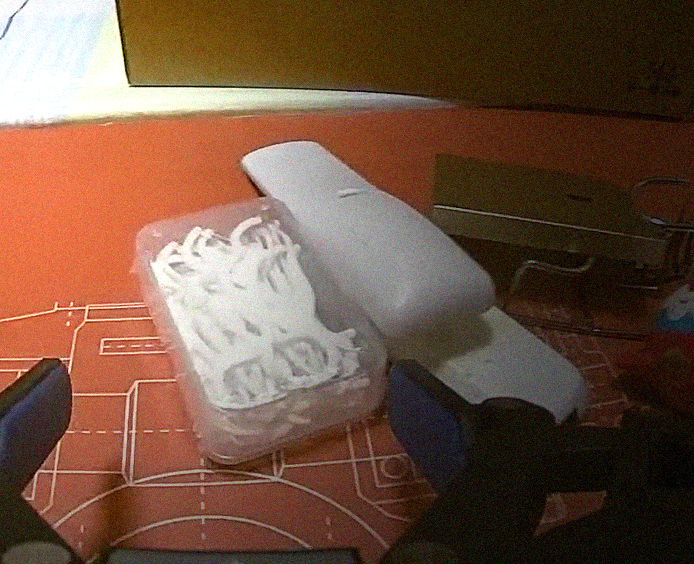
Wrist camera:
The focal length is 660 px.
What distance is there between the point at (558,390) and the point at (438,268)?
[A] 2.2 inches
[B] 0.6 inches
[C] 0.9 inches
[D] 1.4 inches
A
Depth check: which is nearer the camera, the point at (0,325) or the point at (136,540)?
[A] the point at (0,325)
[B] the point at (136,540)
B
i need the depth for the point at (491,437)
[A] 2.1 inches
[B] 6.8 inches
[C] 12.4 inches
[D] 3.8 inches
D
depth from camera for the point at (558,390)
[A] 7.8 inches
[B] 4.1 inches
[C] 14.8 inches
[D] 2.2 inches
A
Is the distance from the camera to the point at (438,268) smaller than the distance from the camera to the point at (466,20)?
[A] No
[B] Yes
B
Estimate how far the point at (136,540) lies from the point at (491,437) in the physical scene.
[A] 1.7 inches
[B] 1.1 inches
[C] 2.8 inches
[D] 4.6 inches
D
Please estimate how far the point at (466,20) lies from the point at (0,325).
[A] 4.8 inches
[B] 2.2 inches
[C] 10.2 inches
C
